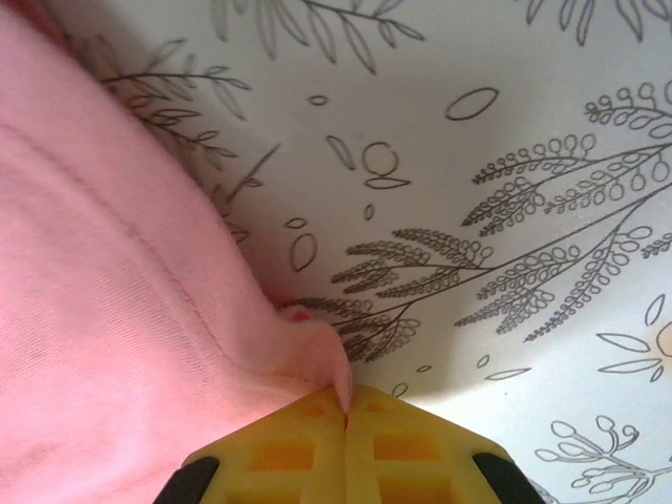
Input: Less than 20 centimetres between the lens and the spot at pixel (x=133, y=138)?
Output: yes
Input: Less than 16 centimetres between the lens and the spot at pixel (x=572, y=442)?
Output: yes
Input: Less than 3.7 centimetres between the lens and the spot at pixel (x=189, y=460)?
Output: no
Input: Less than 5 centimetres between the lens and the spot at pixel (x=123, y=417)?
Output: no
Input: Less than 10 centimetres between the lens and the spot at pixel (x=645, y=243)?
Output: yes
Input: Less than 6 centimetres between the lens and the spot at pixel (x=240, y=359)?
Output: no
